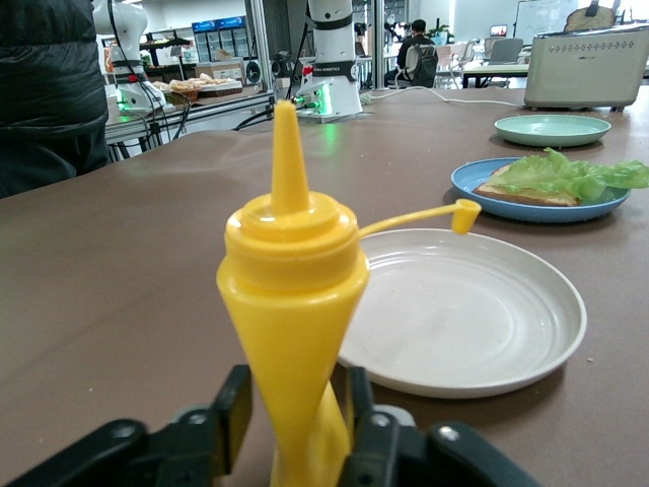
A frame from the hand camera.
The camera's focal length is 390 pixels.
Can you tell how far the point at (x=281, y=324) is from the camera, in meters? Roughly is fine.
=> Approximately 0.09 meters.
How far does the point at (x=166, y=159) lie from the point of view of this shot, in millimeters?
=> About 803 millimeters.
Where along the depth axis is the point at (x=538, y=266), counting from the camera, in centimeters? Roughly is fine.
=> I'd estimate 31 centimeters.
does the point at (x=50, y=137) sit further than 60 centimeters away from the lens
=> yes
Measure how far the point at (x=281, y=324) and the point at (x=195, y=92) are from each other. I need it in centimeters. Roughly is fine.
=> About 208 centimeters, straight-line.
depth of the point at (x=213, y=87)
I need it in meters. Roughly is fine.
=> 1.99 meters, roughly.
